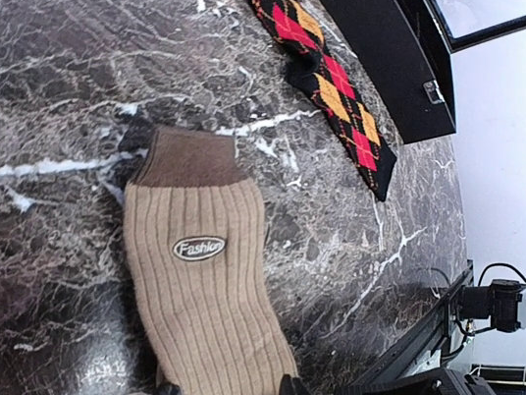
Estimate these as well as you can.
Cutting away the image from the bottom up, is the argyle sock @ x=315, y=72 gone before the small oval label @ x=193, y=249? Answer in JSON. Answer: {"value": "no"}
In which direction, leftward or rightward from the camera, would a sideways sweep of the argyle sock @ x=315, y=72 bring it into contact with the tan sock @ x=193, y=209? Answer in JSON. Answer: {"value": "leftward"}
If the gripper ignored the item closer to the image's bottom edge, which of the small oval label @ x=193, y=249 or the argyle sock @ x=315, y=72 would it pick? Answer in JSON. Answer: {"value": "the argyle sock"}
If the small oval label @ x=193, y=249 were pulled directly toward the argyle sock @ x=315, y=72, would it move to the left or right in the image? Answer in JSON. Answer: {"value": "right"}
